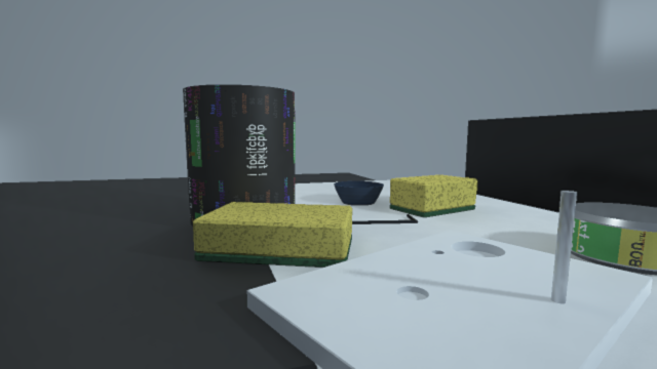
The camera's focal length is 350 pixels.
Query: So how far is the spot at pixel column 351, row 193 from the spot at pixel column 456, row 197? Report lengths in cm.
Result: 12.7
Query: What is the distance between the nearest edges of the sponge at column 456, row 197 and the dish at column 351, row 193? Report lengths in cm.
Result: 2.0
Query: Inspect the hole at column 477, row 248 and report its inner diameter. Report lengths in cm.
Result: 3.7
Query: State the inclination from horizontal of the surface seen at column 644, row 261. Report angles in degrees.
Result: 90
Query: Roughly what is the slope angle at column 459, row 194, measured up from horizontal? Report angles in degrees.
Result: 90
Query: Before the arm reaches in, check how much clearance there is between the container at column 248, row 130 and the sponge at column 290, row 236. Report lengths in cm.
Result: 0.5
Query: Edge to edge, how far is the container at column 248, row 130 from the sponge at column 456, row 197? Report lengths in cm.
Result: 12.3
